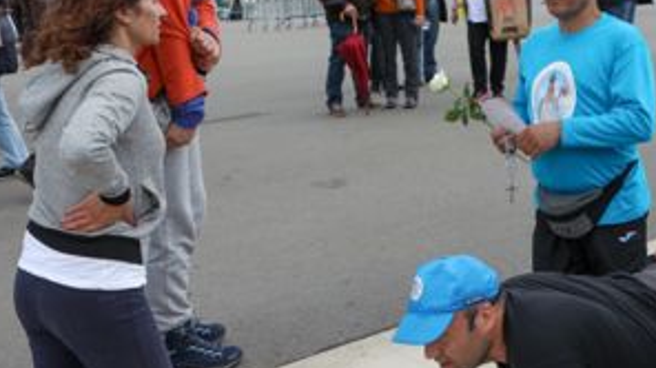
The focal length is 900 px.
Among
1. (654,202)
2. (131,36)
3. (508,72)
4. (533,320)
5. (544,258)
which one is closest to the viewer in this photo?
(533,320)

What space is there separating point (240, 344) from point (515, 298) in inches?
68.2

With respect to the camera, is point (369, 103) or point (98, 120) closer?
point (98, 120)

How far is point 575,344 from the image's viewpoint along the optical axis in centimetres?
224

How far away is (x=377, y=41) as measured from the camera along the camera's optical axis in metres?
9.22

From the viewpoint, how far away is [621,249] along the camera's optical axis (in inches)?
118

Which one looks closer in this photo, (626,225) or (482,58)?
(626,225)

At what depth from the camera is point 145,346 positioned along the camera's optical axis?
8.79 feet

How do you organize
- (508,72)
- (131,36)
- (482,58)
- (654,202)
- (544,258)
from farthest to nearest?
(508,72) → (482,58) → (654,202) → (544,258) → (131,36)

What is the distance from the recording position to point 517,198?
219 inches

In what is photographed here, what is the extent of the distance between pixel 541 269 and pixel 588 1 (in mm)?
990

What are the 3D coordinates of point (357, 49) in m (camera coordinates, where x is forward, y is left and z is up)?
(8.74, -0.29, 1.30)

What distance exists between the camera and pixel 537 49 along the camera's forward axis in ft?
10.4

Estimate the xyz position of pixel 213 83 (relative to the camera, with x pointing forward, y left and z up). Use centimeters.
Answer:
(1261, 153, 139)

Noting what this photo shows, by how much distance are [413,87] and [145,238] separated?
21.5ft

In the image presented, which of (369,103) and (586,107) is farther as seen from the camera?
(369,103)

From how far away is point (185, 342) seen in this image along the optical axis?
350 centimetres

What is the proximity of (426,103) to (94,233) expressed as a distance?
282 inches

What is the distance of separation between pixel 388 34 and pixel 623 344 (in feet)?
22.9

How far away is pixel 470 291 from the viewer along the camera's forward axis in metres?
2.19

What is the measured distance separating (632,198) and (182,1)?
167 centimetres

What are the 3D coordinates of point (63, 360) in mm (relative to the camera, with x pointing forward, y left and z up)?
(2773, 747, -502)

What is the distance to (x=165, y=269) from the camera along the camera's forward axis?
3.32 metres
